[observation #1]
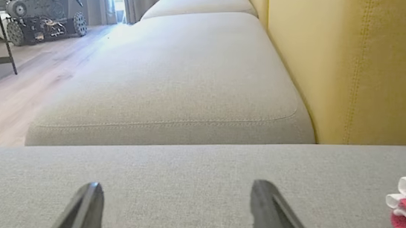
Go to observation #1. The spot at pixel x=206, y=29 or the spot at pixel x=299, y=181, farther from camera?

The spot at pixel x=206, y=29

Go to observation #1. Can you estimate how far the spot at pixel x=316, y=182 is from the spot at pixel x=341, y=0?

Approx. 34.0 centimeters

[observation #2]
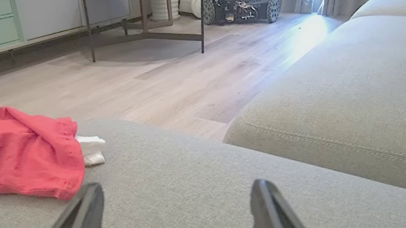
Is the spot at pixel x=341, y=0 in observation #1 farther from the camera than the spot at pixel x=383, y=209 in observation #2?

Yep

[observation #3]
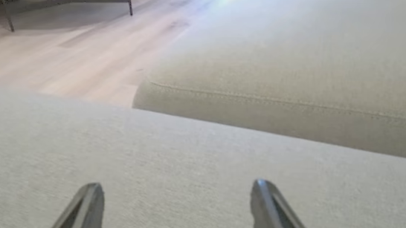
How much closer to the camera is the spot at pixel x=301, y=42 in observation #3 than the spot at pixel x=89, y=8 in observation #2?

201.7 centimeters

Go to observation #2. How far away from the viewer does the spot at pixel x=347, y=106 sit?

Approx. 66.7 centimeters

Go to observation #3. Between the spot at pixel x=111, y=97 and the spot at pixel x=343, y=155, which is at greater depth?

The spot at pixel x=111, y=97

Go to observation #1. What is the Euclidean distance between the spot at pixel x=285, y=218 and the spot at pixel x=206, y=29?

Approx. 121.2 centimeters

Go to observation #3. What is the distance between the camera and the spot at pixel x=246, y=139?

Approx. 37.4 centimeters

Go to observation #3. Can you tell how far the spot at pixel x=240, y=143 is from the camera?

Approx. 36.1 centimeters

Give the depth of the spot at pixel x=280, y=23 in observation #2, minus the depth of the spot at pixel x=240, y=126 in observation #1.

270.9 centimeters

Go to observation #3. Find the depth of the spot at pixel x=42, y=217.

Approx. 25.7 centimeters

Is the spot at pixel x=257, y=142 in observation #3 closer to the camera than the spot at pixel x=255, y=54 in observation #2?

Yep

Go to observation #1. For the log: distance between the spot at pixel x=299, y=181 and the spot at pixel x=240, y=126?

Approx. 28.4 centimeters

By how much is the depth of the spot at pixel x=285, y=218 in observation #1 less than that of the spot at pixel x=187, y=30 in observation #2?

314.7 centimeters

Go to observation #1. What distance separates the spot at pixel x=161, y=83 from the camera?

Approx. 76.8 centimeters

